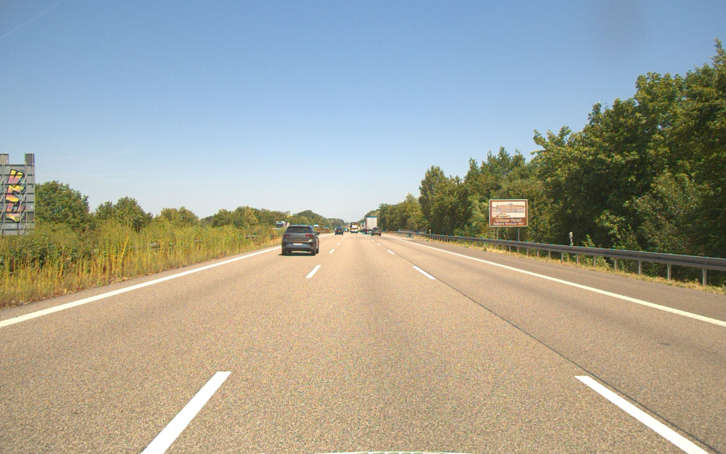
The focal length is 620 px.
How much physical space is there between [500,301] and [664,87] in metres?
24.5

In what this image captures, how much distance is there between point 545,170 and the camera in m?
42.2

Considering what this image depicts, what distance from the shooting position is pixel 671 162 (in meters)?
30.0

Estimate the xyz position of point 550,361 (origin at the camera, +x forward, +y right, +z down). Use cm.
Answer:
(711, 216, 148)

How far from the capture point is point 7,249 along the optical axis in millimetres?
13898

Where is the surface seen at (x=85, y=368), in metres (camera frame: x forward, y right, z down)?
(6.64, -2.97, 1.44)

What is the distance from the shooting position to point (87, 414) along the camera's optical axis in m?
5.01

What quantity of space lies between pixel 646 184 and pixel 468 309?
23.8 metres

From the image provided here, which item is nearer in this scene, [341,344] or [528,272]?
[341,344]

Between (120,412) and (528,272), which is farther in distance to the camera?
(528,272)

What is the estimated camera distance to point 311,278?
58.9ft

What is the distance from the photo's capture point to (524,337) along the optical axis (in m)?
8.60

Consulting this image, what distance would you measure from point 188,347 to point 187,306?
4.13 metres

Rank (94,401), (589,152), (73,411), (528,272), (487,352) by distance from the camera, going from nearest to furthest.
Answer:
(73,411) < (94,401) < (487,352) < (528,272) < (589,152)

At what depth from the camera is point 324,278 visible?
712 inches

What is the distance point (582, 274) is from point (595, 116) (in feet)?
58.9

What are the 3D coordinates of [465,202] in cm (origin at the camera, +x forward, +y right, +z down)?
(7408, 1236, -280)

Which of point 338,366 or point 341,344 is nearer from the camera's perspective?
point 338,366

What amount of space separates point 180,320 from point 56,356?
9.60ft

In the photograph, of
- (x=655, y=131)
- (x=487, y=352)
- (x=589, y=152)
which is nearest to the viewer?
(x=487, y=352)

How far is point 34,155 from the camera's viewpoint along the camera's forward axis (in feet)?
172

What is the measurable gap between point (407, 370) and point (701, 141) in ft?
62.6

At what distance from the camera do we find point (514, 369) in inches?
265
